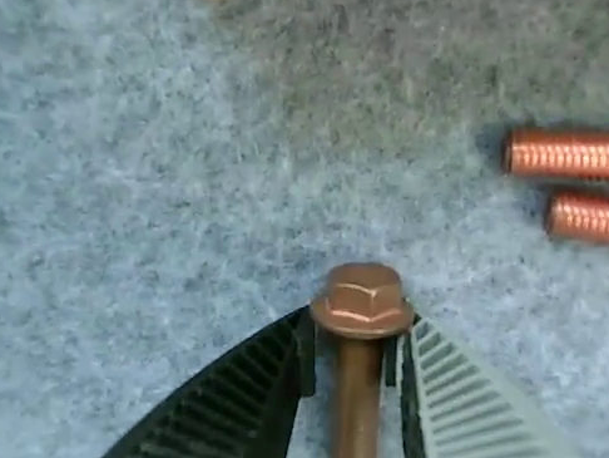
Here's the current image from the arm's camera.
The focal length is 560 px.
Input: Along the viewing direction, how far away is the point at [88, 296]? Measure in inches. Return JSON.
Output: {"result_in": 4.9}
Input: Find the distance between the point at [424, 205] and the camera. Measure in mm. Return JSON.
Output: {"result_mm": 112}
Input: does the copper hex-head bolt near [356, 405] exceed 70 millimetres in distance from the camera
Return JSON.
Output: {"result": true}
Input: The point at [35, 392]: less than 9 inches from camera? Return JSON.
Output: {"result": true}
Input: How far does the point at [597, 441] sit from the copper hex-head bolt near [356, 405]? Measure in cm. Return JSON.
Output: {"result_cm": 5.3}
